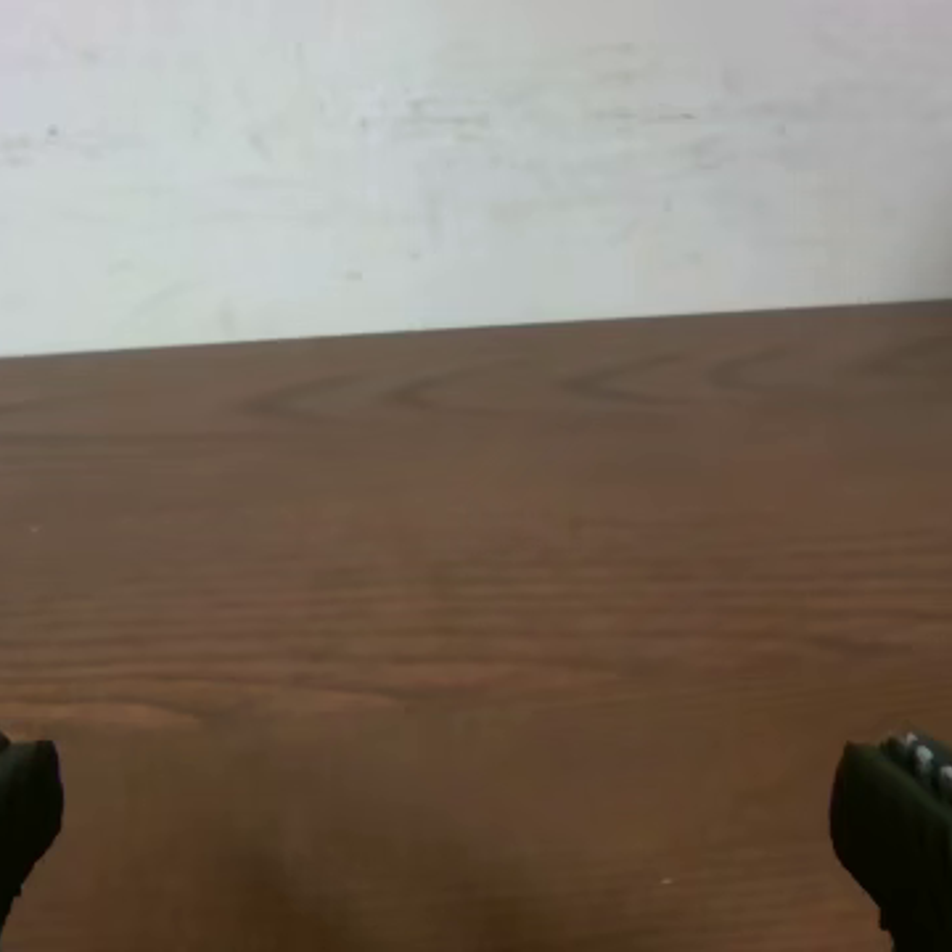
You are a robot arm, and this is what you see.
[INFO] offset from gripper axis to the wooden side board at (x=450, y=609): Left: 0.1 cm, then down: 13.9 cm.
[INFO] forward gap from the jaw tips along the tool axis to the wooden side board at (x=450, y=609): 23.3 cm.
